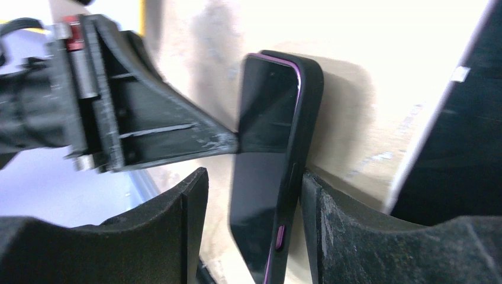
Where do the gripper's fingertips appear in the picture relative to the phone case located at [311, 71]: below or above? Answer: Below.
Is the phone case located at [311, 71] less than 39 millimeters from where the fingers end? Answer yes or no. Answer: No.
